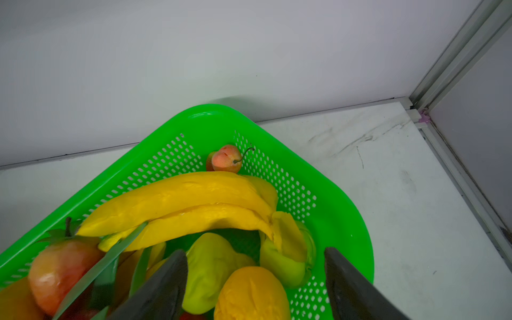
In the camera image, which side of the yellow banana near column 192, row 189, right or left, is the one farther from the gripper?
Answer: Left
A scan reads the image's pixels row by row starting from the bottom. Which does it reach first, the yellow banana or the glossy yellow plastic fruit near column 253, row 298?
Answer: The glossy yellow plastic fruit
Trimming the picture strip by strip from its top, does the yellow banana survive longer than the glossy yellow plastic fruit near column 253, row 298?
Answer: No
